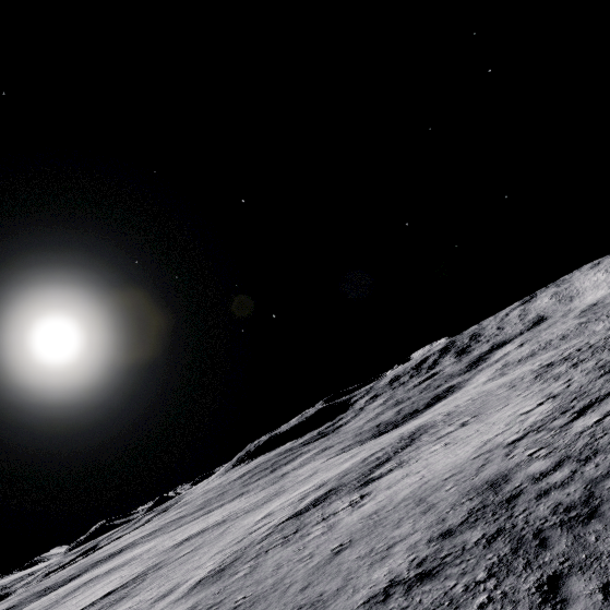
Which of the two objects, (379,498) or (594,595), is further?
(379,498)

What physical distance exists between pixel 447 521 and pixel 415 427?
2590 cm

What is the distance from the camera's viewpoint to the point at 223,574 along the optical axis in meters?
18.7

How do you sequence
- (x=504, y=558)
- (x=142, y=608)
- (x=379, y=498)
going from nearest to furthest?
(x=504, y=558), (x=379, y=498), (x=142, y=608)

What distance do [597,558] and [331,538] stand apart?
10.8 metres

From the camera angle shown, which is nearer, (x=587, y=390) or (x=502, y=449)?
(x=502, y=449)

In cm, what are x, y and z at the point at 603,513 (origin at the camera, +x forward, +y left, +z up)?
(835, -677, -474)

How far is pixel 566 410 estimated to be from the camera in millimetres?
16278

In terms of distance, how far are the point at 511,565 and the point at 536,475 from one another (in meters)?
4.47

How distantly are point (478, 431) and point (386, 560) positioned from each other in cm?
1192

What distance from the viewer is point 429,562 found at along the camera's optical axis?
32.6 ft

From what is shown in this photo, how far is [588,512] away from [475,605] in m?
3.55

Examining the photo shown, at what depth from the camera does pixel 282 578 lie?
549 inches

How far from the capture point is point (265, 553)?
18.4 m

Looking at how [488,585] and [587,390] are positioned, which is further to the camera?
[587,390]

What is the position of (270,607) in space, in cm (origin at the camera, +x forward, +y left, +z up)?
(1212, 124, -1033)

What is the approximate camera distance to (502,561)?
27.9ft

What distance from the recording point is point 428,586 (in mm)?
8969

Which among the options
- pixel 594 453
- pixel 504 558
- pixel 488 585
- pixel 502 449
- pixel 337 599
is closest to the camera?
pixel 488 585

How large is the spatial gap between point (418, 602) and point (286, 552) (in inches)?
397

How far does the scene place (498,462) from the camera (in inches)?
568

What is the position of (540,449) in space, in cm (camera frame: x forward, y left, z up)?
(1356, -875, -539)

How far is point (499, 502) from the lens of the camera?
11.2 m
